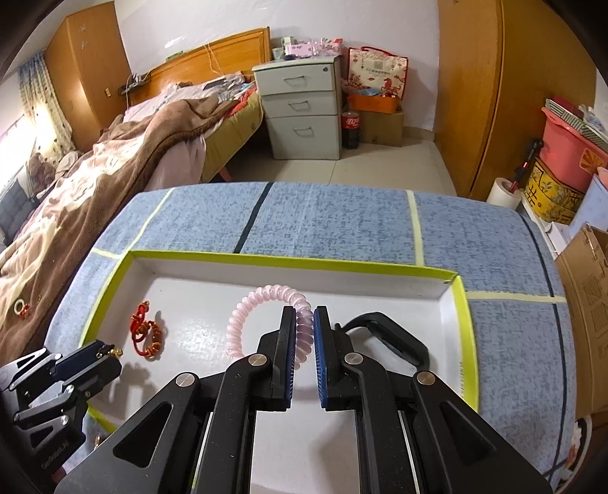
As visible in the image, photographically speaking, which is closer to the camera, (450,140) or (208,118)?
(208,118)

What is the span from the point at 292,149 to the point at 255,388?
131.1cm

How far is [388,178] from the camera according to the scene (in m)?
1.08

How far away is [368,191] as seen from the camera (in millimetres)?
228

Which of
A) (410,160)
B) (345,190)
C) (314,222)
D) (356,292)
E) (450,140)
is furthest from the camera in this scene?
(410,160)

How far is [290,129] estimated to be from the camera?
1.11 meters

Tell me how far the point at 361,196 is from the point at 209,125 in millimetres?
861

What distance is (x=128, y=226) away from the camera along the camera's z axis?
26.0 cm

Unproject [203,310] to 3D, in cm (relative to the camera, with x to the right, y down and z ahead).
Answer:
(-7.7, 4.3, 16.8)

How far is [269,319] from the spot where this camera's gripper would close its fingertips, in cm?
3.9

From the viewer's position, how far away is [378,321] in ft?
0.42

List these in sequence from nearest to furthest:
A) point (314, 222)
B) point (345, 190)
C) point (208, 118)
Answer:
point (314, 222)
point (345, 190)
point (208, 118)

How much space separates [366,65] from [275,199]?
4.234 ft

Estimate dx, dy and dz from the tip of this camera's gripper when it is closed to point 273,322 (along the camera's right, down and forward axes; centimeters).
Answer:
(-2.1, 1.0, 2.8)

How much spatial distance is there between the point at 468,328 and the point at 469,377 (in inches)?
1.14

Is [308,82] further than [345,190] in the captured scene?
Yes

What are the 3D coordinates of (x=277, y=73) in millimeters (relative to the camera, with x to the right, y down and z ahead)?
(-116, -853, 853)

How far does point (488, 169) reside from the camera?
2.108 ft

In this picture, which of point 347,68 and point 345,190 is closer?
point 345,190

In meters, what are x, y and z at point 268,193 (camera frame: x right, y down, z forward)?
(-0.036, -0.068, 0.247)

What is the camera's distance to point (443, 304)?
0.14 metres

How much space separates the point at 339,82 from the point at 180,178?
0.94m

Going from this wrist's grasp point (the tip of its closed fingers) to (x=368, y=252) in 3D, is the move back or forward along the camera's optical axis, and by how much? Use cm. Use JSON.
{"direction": "forward", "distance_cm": 5.4}

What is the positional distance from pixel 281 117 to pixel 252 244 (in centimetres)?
110.9

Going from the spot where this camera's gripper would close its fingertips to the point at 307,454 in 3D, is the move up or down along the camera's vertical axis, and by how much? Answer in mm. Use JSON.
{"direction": "down", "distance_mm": 80}

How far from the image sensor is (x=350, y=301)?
15.9 centimetres

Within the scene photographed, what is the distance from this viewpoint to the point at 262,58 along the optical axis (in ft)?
3.45
